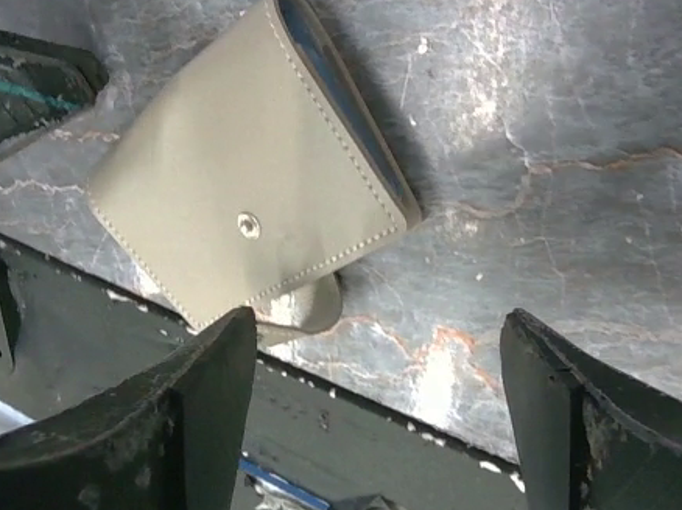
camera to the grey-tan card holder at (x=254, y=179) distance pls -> Approx. 0.184 metres.
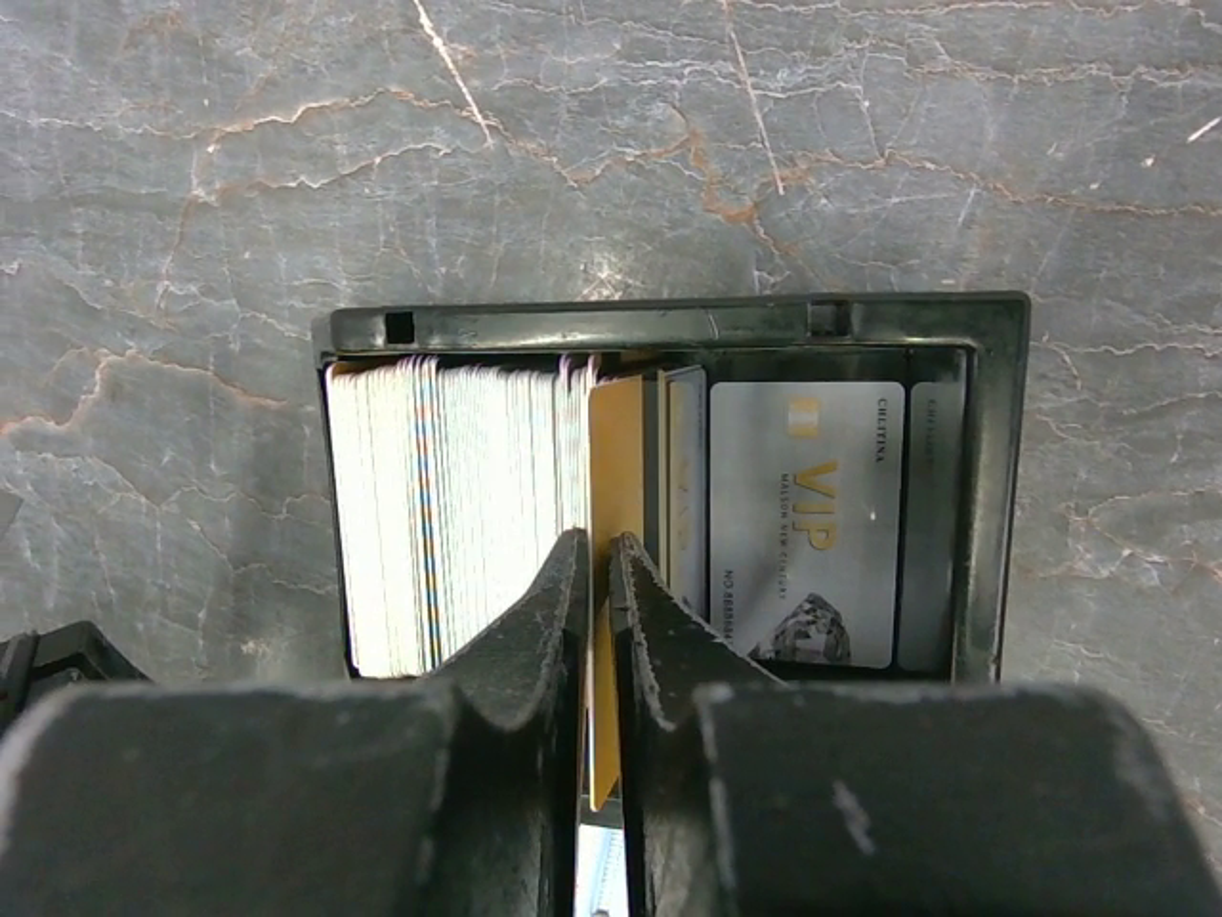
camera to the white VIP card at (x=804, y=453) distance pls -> Approx. 0.206 metres.
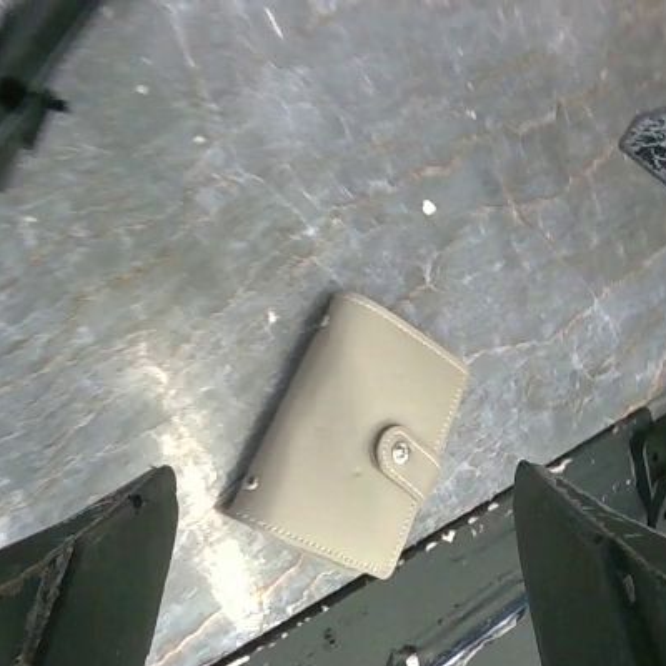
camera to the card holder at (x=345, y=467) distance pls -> Approx. 0.277 metres.
